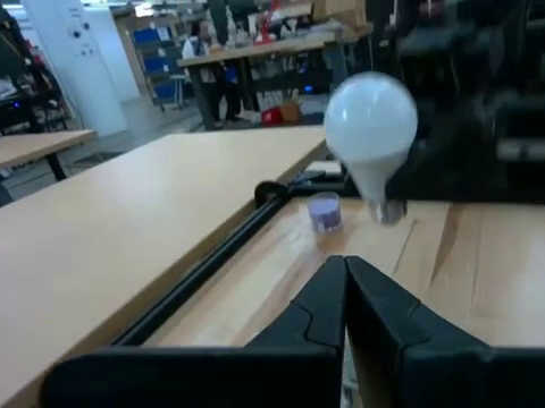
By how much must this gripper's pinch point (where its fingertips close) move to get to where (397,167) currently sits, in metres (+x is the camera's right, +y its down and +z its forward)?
(0.057, -0.043, 0.115)

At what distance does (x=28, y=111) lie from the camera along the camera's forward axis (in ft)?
8.04

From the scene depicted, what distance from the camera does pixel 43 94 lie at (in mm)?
2433

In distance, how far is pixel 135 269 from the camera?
575mm

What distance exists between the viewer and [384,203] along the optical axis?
0.781ft

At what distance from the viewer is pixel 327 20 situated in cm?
250.0

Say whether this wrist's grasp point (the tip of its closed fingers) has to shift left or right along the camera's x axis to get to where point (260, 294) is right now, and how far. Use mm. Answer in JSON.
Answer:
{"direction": "left", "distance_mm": 35}

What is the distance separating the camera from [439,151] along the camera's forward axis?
0.782 ft

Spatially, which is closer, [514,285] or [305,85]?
[514,285]

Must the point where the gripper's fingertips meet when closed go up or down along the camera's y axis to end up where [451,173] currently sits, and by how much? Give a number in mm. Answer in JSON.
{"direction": "up", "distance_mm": 41}

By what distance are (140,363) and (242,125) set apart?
11.412 feet

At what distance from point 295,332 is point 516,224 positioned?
0.52 metres

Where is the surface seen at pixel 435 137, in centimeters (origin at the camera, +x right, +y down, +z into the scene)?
(11.2, -4.6, 24.2)

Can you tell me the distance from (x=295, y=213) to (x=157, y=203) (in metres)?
0.33

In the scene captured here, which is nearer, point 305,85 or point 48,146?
point 48,146

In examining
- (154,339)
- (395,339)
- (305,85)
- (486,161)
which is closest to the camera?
(395,339)

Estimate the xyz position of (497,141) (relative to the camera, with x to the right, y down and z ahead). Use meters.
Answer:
(0.150, -0.042, 0.230)

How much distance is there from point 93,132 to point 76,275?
1.19 metres

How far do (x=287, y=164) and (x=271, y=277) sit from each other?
16.51 inches

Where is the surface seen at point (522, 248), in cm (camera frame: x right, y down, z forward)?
(30.9, 5.5, 42.1)

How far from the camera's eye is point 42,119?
2582mm

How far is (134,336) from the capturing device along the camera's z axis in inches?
16.65

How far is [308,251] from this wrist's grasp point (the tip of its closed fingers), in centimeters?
42.5

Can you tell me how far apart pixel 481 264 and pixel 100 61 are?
237.38 inches

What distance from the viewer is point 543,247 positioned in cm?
41.4

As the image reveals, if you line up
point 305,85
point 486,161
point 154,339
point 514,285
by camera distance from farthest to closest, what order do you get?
point 305,85, point 154,339, point 514,285, point 486,161

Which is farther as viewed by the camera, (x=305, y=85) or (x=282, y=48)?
(x=305, y=85)
